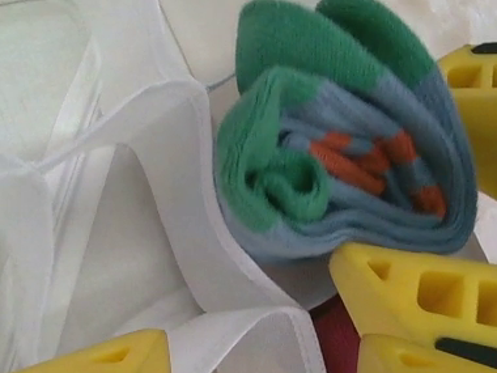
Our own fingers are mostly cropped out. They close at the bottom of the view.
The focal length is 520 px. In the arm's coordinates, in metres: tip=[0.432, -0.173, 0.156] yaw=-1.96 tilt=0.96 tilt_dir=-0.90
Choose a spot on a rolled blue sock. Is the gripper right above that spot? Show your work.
Rolled blue sock: pixel (342, 159)
Spot straight below the gripper: (70, 353)
Offset right in the image ~ 0.038 m
Offset up in the image ~ 0.052 m
Image right, in the arm's axes = (cos(yaw), sin(yaw)) = (cos(-1.96), sin(-1.96)) = (-0.379, -0.925)
Image up, in the arm's axes = (-sin(yaw), cos(yaw)) = (0.925, -0.379)
Move = offset right * image right + offset up * image up = 0.038 * (-0.379, -0.925) + 0.052 * (0.925, -0.379) = (0.034, -0.055) m
Goal = tip + move = (0.432, -0.173) + (0.034, -0.055) = (0.466, -0.228) m
Length of the move = sqrt(0.034**2 + (-0.055)**2) = 0.065 m
Lined up (within 0.02 m)? 0.065 >= 0.02, so no
